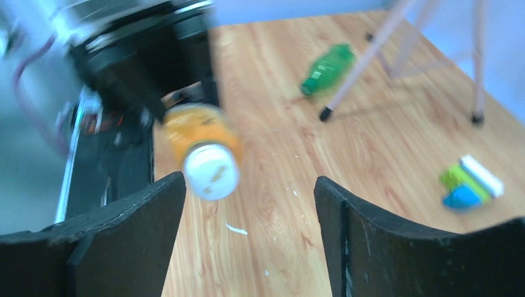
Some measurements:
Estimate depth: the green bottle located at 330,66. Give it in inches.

20.7 inches

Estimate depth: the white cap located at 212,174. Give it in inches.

6.2 inches

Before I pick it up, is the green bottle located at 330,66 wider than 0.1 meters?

no

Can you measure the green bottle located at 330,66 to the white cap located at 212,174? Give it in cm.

44.3 centimeters

